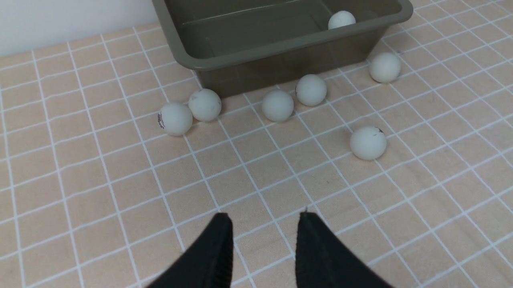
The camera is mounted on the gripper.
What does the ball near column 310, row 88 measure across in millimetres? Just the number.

39

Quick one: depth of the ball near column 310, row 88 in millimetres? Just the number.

447

